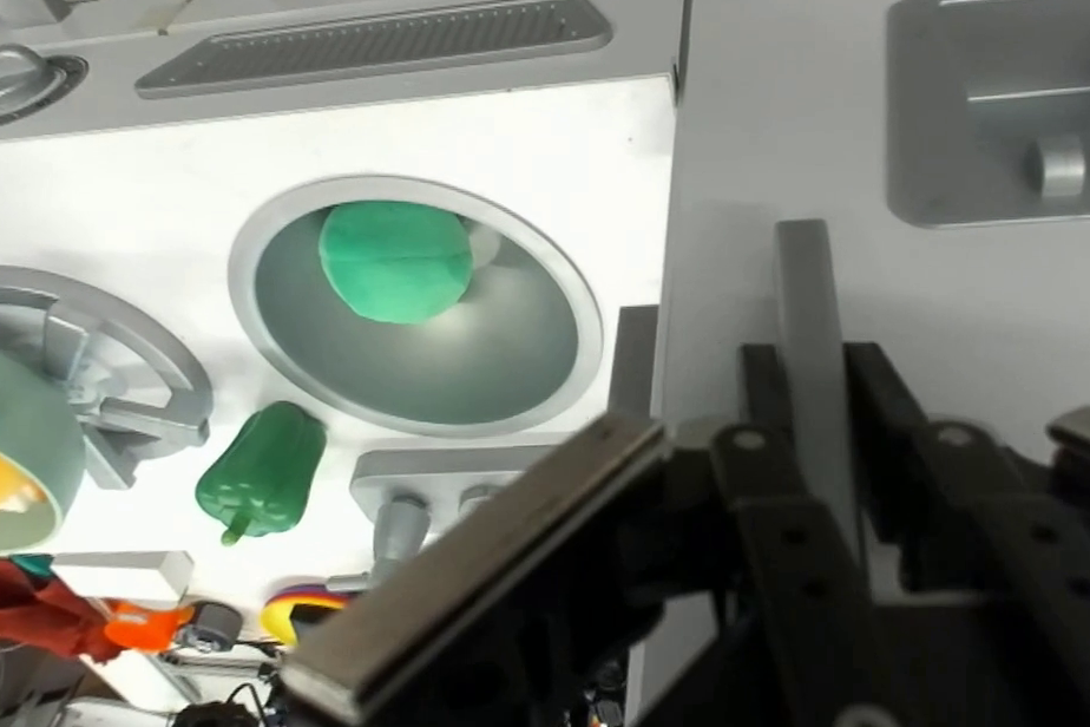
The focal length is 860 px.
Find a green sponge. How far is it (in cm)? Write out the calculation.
Pixel: (394, 246)
Edge pixels: (321, 263), (472, 263)
Size in the image = 472 − 321 = 151 px
Real size ≈ 6.2 cm
Depth = focal length × real size ÷ size in the image = 860 × 6.2 ÷ 151 = 35.3 cm
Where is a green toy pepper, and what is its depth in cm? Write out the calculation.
Pixel: (257, 482)
Edge pixels: (228, 447), (303, 509)
Size in the image = √((303 − 228)² + (509 − 447)²) = 97 px
Real size ≈ 4.4 cm
Depth = focal length × real size ÷ size in the image = 860 × 4.4 ÷ 97 = 39.0 cm
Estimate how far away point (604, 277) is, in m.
0.353
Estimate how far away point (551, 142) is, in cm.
30.5
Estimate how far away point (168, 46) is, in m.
0.358
